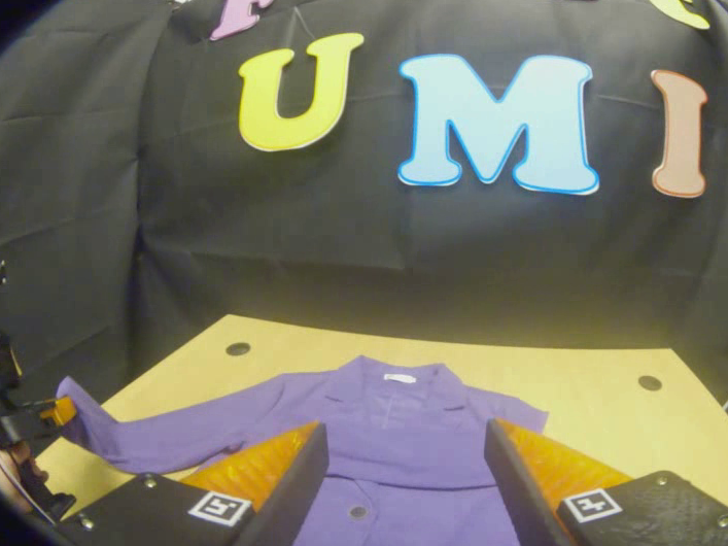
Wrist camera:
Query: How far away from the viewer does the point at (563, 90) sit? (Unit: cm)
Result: approximately 40.5 cm
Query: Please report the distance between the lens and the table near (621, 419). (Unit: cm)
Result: approximately 33.7 cm
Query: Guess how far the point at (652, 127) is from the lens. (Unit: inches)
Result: approximately 14.3 in
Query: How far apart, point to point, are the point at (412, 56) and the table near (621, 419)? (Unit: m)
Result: approximately 0.796 m
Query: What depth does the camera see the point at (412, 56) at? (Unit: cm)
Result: approximately 49.5 cm
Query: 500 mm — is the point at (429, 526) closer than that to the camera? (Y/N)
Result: Y
